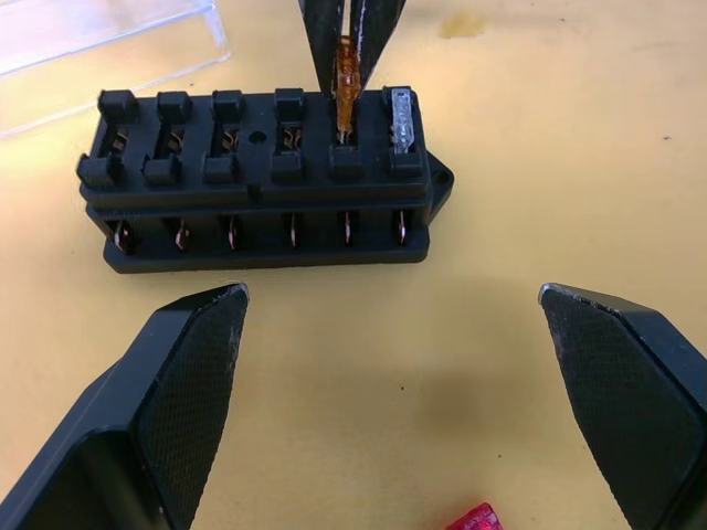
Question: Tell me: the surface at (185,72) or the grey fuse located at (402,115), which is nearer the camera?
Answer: The grey fuse located at (402,115)

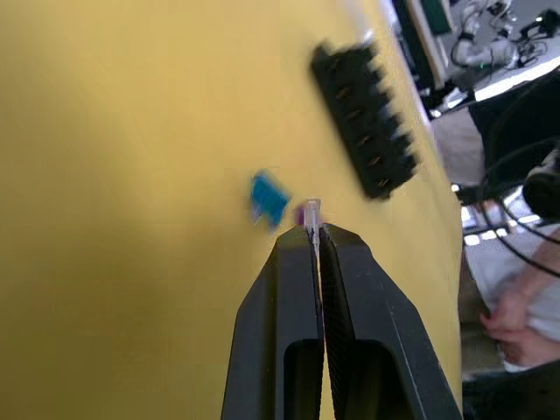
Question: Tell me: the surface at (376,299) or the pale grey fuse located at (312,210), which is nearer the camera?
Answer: The surface at (376,299)

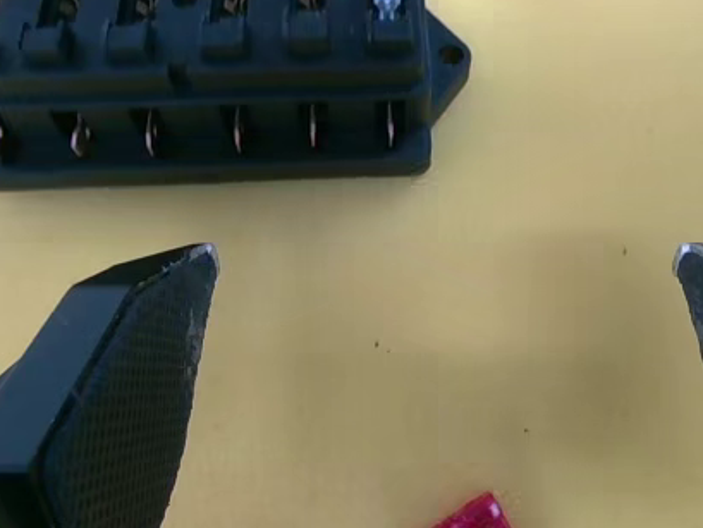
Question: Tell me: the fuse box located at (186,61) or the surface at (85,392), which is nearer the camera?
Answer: The surface at (85,392)

